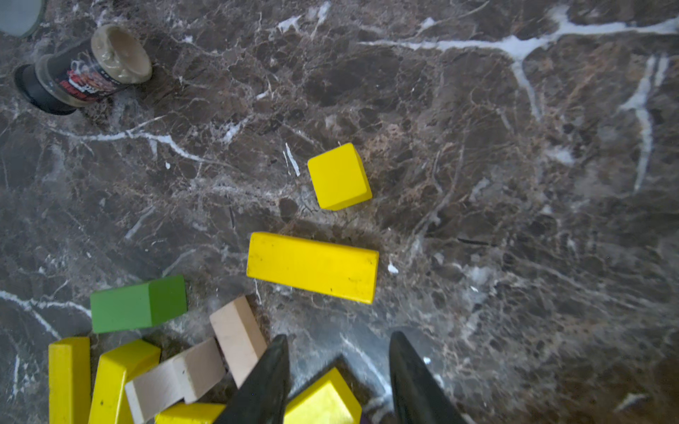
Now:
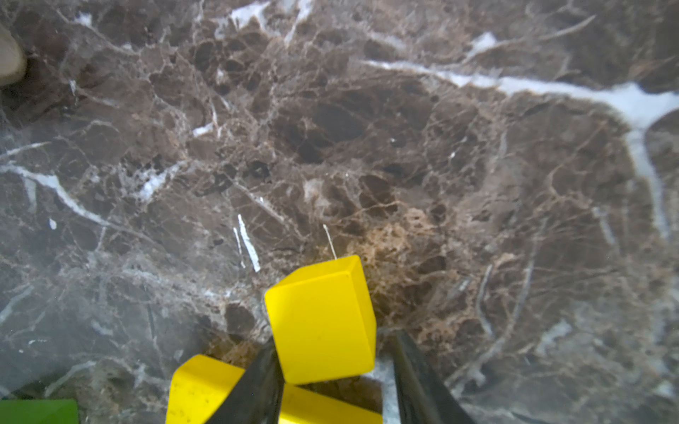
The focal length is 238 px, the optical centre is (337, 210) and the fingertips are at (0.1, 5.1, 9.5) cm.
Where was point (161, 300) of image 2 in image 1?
[238, 202]
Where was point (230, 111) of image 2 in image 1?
[278, 82]
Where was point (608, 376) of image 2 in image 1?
[513, 207]
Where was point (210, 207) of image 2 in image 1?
[268, 140]
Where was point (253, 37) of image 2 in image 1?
[291, 37]
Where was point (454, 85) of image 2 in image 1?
[411, 49]
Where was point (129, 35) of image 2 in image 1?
[215, 44]
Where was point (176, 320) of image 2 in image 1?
[248, 214]
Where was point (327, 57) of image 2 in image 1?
[336, 43]
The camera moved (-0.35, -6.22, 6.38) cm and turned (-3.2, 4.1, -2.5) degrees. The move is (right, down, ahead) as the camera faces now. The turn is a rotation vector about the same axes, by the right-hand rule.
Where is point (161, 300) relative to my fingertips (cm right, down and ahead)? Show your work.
Same point in image 1: (238, 202)
Lens distortion: small
Without the rotation = (238, 202) rotated by (3.2, -4.1, 2.5) degrees = (218, 183)
Disparity in y = 183 − 300 = -117 px
Pixels from centre = 183 − 210 = -27 px
Depth = (focal length × move down − pixels from centre × move ahead) / disparity = (238 × (-6.22) − (-27) × 6.38) / (-117) = (-1480.36 − (-172.26)) / (-117) = -1308.1 / (-117) = 11.2 cm
Right of the camera ≈ -8.3 cm
Down from the camera ≈ 4.0 cm
Offset = (right, down, depth) − fingertips = (-8.3, 4.0, 11.2) − (0.1, 5.1, 9.5) = (-8.4, -1.1, 1.7) cm
Between the fingers? no
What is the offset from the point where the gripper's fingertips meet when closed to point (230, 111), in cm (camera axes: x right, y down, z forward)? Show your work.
Same point in image 1: (278, 82)
Lens distortion: small, but non-square pixels can throw off triangulation
Depth by eye ≈ 11.3 cm
Right of the camera ≈ -5.1 cm
Down from the camera ≈ -4.4 cm
Offset = (right, down, depth) − fingertips = (-5.1, -4.4, 11.3) − (0.1, 5.1, 9.5) = (-5.2, -9.5, 1.8) cm
Between the fingers? no
